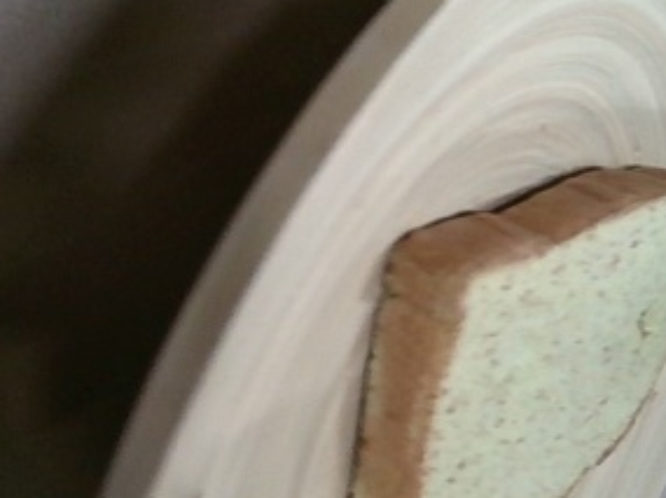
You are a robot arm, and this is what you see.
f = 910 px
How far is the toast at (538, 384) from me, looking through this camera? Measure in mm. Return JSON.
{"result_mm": 246}
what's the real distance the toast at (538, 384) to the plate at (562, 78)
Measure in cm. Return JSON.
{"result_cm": 7.9}
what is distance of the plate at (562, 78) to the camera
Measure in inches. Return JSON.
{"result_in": 8.9}
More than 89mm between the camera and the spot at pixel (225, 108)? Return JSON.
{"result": true}
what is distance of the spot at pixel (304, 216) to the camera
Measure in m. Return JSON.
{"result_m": 0.128}
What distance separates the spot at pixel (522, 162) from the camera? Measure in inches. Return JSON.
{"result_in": 9.2}
